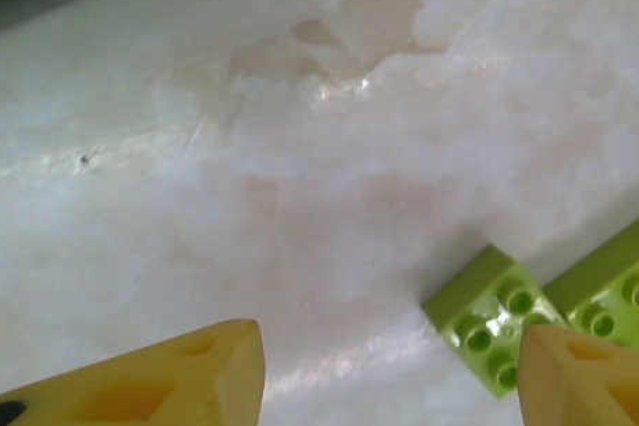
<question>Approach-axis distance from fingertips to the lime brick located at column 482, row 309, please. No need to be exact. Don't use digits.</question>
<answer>Fifty-four millimetres</answer>
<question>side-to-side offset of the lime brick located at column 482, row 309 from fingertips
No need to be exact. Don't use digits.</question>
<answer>Twenty-six millimetres to the right</answer>
